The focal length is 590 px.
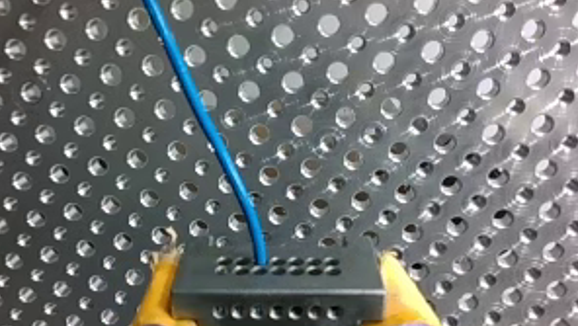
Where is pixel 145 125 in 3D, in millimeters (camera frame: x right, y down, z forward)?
(-67, -17, 272)

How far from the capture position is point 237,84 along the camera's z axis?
0.863 feet

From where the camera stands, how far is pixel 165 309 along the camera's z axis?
0.11 metres

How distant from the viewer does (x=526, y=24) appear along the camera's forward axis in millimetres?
247

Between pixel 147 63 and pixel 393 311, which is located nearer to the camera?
pixel 393 311

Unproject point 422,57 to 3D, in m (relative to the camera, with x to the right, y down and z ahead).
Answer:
(0.056, -0.044, 0.254)

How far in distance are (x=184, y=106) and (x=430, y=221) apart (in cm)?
12.5

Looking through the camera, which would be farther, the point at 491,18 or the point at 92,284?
the point at 92,284

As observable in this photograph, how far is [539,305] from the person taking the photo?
281 mm

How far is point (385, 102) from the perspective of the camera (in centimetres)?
26.1

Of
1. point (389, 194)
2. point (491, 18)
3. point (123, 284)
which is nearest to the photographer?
point (491, 18)

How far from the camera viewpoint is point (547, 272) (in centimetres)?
27.6

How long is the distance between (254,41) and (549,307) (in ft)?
0.61

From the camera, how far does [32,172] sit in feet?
0.93

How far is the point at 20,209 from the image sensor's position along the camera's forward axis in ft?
0.95

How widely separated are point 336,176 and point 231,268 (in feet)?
0.52

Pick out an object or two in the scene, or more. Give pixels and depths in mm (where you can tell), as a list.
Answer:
- connector (278,284): 112 mm
- blue cable (192,100)

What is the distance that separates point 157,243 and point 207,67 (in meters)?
0.09
